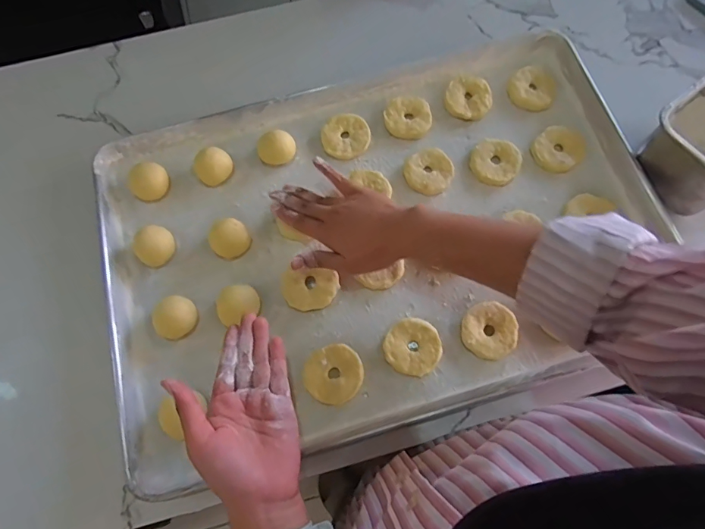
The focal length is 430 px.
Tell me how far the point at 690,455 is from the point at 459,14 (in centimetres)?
60.0

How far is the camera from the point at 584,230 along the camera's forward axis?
0.331m

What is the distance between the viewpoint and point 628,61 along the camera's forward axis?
57.4 centimetres

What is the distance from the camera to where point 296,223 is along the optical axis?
0.463 m

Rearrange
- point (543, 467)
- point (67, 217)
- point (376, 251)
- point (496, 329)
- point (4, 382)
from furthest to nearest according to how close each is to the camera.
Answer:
point (67, 217) > point (4, 382) > point (496, 329) > point (376, 251) > point (543, 467)

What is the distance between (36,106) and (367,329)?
50.9 centimetres

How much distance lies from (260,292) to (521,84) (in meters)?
0.408

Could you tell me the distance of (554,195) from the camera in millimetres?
507

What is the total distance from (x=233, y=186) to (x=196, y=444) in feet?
0.990

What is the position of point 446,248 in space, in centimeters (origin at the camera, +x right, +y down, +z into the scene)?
(8.2, -1.4, 37.9)

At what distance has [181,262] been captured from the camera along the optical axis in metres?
0.494

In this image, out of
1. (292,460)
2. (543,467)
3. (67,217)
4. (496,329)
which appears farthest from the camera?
(67,217)

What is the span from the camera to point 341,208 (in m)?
0.448

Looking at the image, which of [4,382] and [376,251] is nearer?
[376,251]

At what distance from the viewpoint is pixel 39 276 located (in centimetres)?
54.4

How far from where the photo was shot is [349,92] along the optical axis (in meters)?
0.543

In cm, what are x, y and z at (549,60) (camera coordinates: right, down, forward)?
(25.0, -25.8, 55.0)

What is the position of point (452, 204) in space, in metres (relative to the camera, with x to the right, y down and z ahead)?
(0.117, -0.070, 0.508)

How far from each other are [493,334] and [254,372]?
0.805ft

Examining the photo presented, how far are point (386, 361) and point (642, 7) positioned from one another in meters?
0.603

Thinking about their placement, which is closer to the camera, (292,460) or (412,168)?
(292,460)

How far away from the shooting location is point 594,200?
488 mm

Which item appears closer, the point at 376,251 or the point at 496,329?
the point at 376,251
